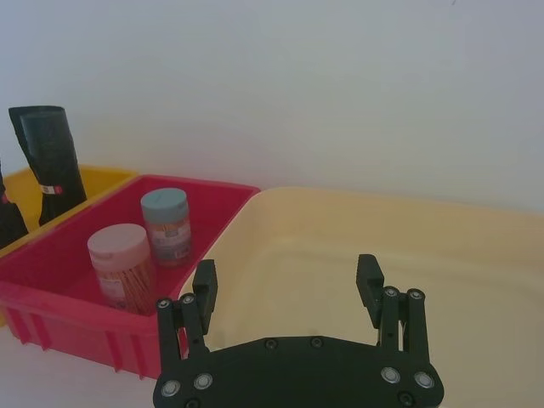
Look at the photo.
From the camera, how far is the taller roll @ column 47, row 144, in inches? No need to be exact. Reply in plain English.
From the viewpoint of this photo, the taller roll @ column 47, row 144 is 15 inches away.
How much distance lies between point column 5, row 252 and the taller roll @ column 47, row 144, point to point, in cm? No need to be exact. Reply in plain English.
The 3D distance between point column 5, row 252 and the taller roll @ column 47, row 144 comes to 14 centimeters.
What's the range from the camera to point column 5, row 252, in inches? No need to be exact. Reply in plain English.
Along the camera's viewing axis, point column 5, row 252 is 12 inches out.
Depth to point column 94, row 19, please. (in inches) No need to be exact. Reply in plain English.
The distance between the lens and point column 94, row 19 is 17 inches.
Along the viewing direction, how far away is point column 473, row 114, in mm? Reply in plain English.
Point column 473, row 114 lies at roughly 350 millimeters from the camera.
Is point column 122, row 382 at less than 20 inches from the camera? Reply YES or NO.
YES.
